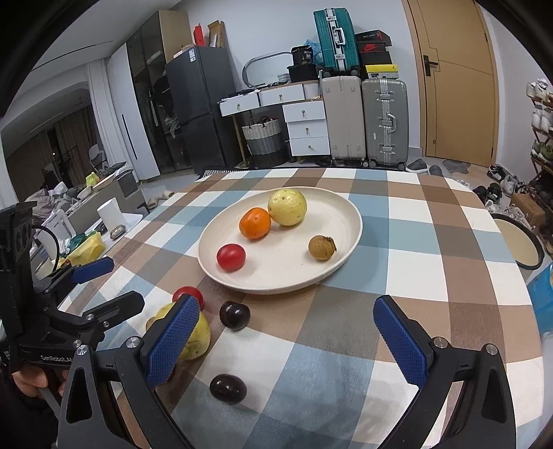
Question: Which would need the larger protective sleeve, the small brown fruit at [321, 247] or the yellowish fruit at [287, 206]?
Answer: the yellowish fruit

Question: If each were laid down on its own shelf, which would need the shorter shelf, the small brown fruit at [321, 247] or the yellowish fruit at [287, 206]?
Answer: the small brown fruit

